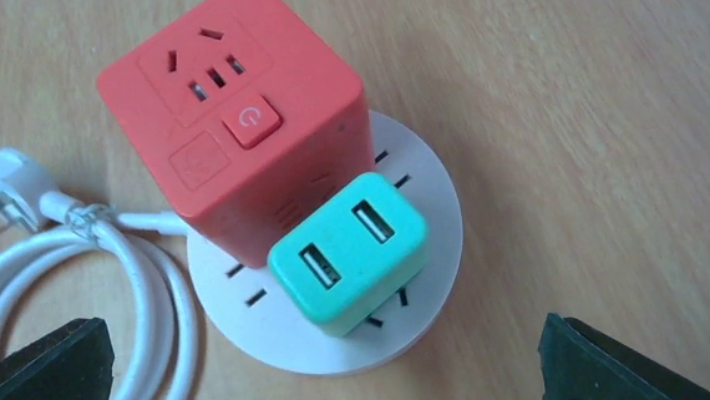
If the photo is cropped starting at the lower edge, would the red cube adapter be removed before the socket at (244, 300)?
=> No
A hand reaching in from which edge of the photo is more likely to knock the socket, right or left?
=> Left
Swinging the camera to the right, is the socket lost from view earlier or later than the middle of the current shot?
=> Earlier
